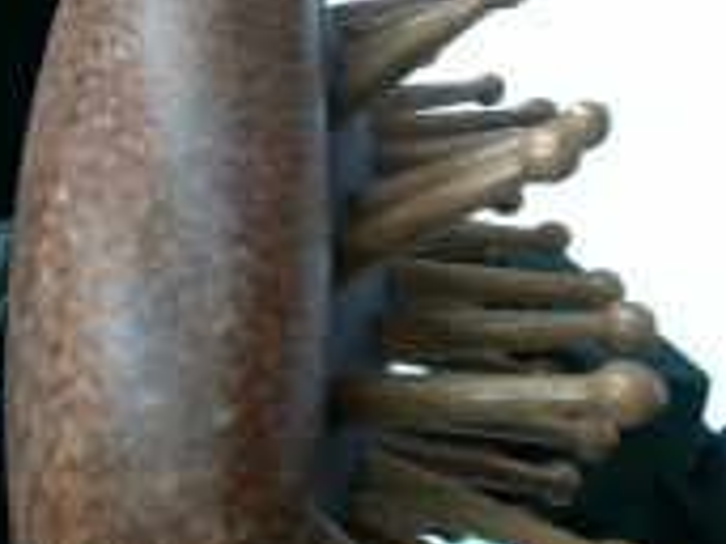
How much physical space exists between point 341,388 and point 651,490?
0.094ft

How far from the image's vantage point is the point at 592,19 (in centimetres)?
38.3

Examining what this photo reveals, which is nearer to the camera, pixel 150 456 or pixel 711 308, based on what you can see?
pixel 150 456

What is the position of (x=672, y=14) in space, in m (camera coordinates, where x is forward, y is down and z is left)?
(0.351, -0.091, -0.106)

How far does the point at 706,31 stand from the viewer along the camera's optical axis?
1.098 feet

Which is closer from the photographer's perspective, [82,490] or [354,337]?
[82,490]

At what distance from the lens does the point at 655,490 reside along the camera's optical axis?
0.278 ft

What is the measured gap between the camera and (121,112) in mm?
61

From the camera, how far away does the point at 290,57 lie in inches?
2.53

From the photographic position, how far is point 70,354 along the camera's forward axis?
0.190 feet

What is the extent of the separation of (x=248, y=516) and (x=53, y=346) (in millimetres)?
17

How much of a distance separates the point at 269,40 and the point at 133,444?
29mm

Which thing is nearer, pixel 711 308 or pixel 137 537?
pixel 137 537

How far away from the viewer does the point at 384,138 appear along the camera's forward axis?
9.2cm

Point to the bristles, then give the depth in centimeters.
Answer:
(469, 342), 8.5 centimeters

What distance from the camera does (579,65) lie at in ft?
1.224

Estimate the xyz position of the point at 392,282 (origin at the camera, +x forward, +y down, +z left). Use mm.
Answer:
(88, 1, -2)

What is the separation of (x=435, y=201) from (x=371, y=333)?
0.014 meters
